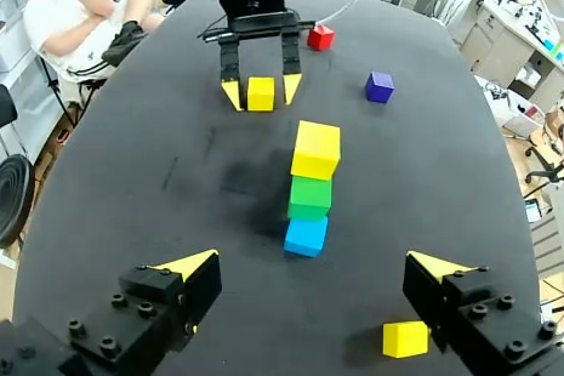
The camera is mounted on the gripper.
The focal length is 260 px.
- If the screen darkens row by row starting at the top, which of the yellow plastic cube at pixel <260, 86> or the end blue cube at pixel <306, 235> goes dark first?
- the yellow plastic cube
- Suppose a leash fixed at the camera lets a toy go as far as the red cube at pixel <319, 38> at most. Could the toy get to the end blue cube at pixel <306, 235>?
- yes
